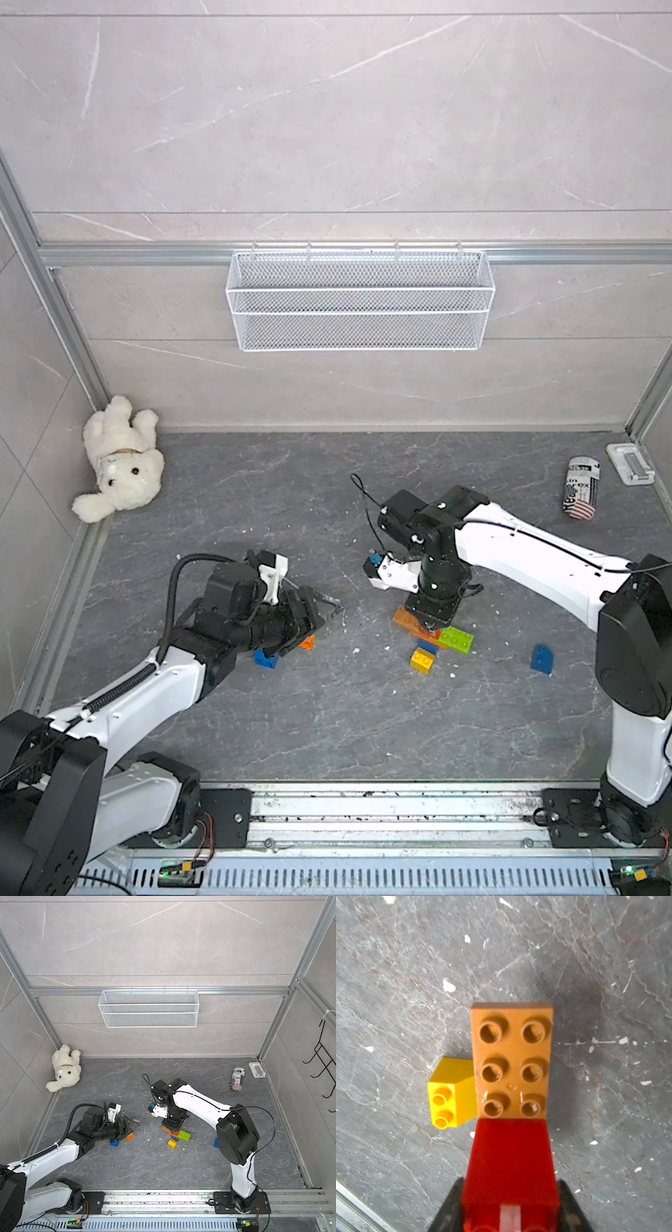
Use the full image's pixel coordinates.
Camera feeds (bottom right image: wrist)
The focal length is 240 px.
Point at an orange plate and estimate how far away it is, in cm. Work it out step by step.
Location: (511, 1058)
Opposite edges: (473, 1060), (550, 1061)
Size in the image = √((550 - 473)² + (1061 - 1060)²) = 77 px
Real size ≈ 3.1 cm
Distance from the camera = focal length × real size / size in the image = 240 × 3.1 / 77 = 9.7 cm
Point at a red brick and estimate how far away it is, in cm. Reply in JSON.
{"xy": [510, 1158], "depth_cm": 9.0}
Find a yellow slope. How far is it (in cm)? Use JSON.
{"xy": [451, 1095], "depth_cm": 14.0}
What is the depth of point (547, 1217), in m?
0.077
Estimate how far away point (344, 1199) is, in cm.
23.8
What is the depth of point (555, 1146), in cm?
19.4
